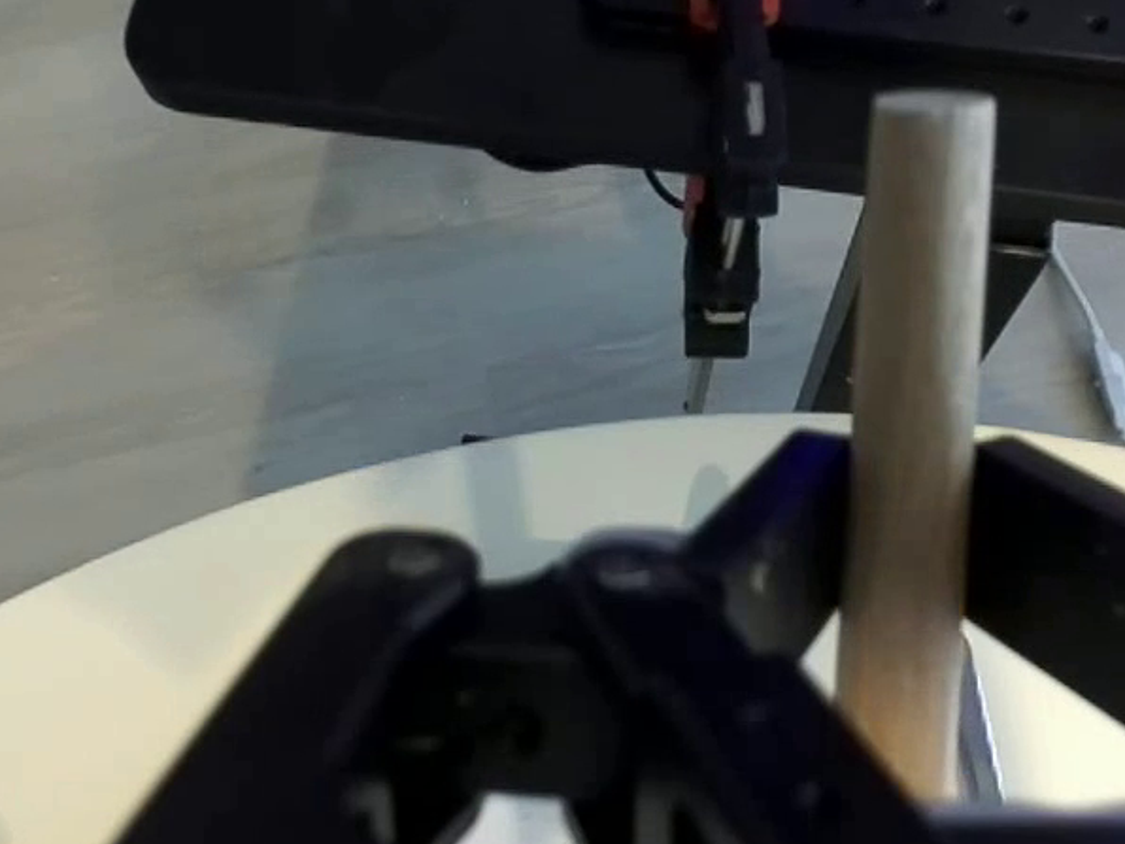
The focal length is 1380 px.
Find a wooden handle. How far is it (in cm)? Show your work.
Pixel: (933, 129)
Edges: (851, 440), (972, 448)
Size in the image = √((972 − 851)² + (448 − 440)²) = 121 px
Real size ≈ 1.3 cm
Depth = focal length × real size ÷ size in the image = 1380 × 1.3 ÷ 121 = 14.8 cm
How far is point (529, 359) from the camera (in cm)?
127.7
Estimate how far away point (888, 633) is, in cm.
15.3
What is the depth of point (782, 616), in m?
0.119
